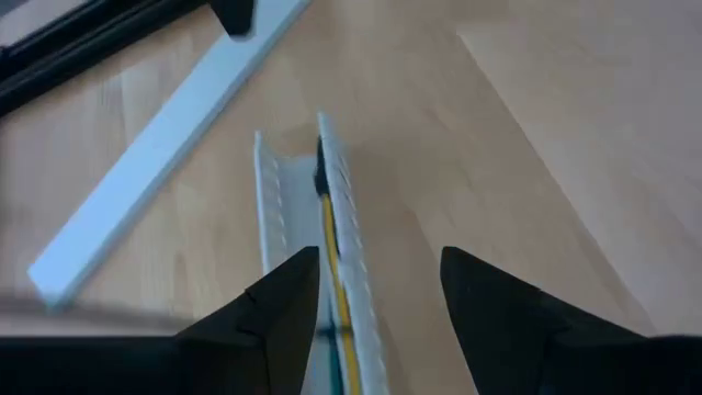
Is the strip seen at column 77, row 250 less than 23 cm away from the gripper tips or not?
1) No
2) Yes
1
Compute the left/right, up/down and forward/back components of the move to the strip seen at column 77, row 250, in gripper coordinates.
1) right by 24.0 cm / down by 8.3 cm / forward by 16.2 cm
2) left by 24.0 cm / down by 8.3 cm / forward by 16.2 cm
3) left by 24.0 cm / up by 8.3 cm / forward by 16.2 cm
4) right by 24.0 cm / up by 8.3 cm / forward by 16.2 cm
2
